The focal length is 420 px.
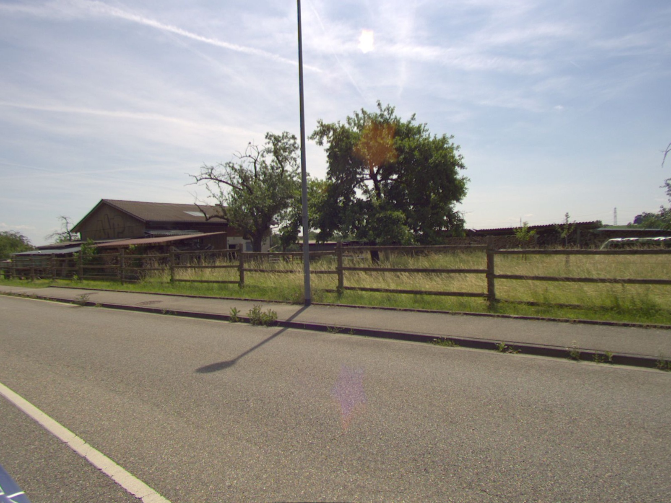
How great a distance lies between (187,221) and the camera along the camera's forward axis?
3639cm

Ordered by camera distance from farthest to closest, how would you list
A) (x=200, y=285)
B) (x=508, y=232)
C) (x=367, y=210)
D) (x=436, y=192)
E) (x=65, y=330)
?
(x=508, y=232), (x=436, y=192), (x=367, y=210), (x=200, y=285), (x=65, y=330)

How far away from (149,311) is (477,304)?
27.5 ft

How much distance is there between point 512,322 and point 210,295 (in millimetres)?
8841

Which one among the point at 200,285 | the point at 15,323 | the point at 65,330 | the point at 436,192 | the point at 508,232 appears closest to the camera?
the point at 65,330

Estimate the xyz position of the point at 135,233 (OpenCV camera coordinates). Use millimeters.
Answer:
(-17157, -1511, 35050)

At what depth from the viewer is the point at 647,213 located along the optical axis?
22.1 meters

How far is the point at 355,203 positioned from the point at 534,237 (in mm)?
15031

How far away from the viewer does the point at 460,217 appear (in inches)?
813

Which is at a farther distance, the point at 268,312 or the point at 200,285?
the point at 200,285

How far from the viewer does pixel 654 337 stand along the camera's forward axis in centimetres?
628

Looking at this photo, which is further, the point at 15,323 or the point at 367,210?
the point at 367,210

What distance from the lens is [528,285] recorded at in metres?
9.97

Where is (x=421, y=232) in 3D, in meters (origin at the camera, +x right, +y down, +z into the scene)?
(3.95, -0.83, 19.46)

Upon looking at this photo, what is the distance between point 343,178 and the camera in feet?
64.5

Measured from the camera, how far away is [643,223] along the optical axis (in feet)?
71.1

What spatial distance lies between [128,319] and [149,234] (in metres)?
25.1

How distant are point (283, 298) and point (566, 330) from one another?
661 centimetres

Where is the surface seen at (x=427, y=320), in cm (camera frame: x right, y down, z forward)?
(173, 126, 801)

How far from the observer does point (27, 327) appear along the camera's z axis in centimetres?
926

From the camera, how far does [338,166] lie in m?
19.8

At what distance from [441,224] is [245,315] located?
14.8 m

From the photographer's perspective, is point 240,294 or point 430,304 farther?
point 240,294
